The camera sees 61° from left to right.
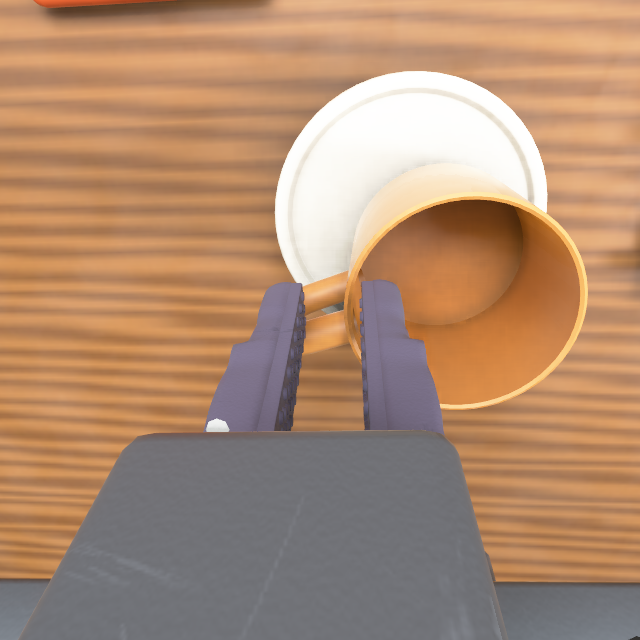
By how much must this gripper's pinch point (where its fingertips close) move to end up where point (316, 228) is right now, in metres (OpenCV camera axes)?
(-0.005, -0.032, 0.048)

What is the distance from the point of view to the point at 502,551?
0.370 meters

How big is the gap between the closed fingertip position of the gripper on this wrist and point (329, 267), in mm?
57

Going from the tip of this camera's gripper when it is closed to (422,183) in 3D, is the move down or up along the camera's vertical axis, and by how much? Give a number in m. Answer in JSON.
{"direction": "up", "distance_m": 0.038}

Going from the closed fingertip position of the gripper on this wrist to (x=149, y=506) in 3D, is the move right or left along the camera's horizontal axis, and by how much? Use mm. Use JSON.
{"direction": "left", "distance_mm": 17}

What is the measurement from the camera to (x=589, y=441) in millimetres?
328

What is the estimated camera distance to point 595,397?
0.315 m

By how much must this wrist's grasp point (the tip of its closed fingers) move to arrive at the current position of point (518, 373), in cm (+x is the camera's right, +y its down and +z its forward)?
(6.0, 2.2, 0.7)

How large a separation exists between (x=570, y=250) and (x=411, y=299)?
0.076 metres

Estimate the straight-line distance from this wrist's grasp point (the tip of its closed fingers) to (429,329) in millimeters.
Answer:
65

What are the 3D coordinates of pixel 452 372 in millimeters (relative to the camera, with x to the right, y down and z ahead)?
(46, 18, 191)

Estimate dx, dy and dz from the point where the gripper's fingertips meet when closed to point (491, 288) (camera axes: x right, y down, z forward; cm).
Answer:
(6.3, -0.8, 4.5)

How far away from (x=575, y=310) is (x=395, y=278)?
0.072 meters

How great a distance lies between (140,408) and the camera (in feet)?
1.104

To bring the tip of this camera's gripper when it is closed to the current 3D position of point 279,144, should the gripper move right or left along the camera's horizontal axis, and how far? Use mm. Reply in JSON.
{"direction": "left", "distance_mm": 24}

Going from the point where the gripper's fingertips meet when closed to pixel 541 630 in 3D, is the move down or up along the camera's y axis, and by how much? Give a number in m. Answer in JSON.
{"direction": "down", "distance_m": 0.035}

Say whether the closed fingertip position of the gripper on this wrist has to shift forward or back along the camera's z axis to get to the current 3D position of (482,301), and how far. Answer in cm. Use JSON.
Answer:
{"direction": "forward", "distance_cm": 4.8}

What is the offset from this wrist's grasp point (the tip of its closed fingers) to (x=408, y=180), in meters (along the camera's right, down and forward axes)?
(0.026, -0.042, 0.014)

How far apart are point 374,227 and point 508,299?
7.6cm

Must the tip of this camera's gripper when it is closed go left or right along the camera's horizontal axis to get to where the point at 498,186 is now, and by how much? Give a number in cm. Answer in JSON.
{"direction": "right", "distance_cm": 4.8}
